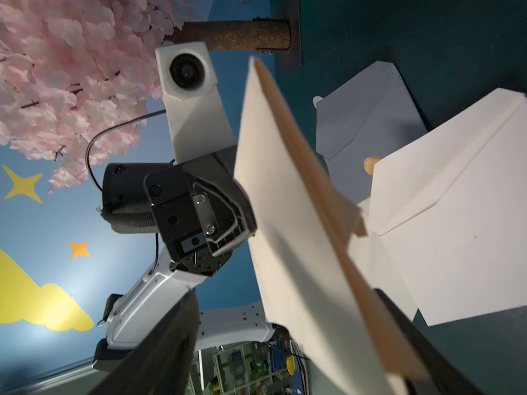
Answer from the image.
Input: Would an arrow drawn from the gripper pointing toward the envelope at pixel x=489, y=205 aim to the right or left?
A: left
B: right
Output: B
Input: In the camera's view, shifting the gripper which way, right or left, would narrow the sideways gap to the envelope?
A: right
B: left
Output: A
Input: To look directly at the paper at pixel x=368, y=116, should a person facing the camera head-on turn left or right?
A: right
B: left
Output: B
